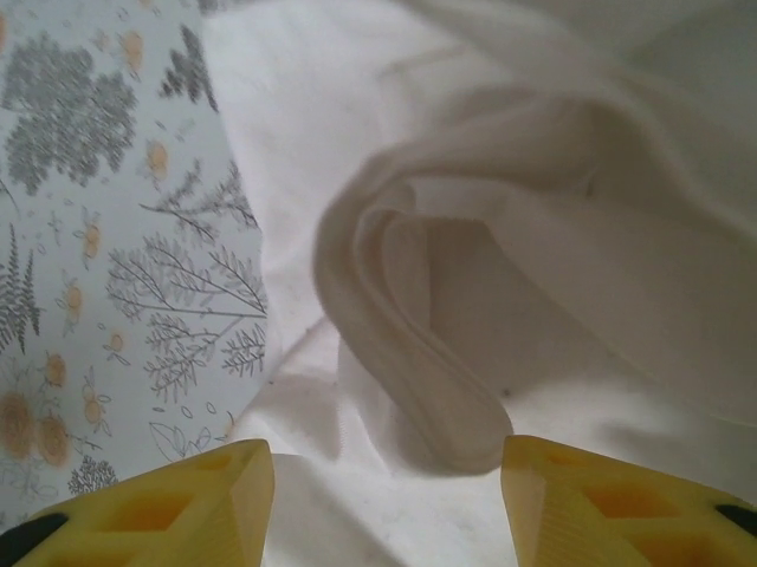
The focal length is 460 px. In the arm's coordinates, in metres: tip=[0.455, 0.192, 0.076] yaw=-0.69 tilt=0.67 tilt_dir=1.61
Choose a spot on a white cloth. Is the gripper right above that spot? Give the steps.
White cloth: pixel (487, 186)
Going straight down, the gripper lands at: (425, 434)
Offset right in the picture ≈ 0.016 m
Offset up in the picture ≈ 0.060 m
Picture right, in the arm's axes = (cos(yaw), sin(yaw)) = (cos(-0.69), sin(-0.69)) = (0.771, -0.637)
Picture up, in the arm's axes = (-sin(yaw), cos(yaw)) = (0.637, 0.771)
Move = offset right * picture right + offset up * picture up = 0.016 * (0.771, -0.637) + 0.060 * (0.637, 0.771) = (0.051, 0.036) m
Target = tip + move = (0.455, 0.192) + (0.051, 0.036) = (0.506, 0.228) m
Distance to move = sqrt(0.051^2 + 0.036^2) = 0.062 m
Lined up (within 0.02 m)? 0.062 >= 0.02, so no
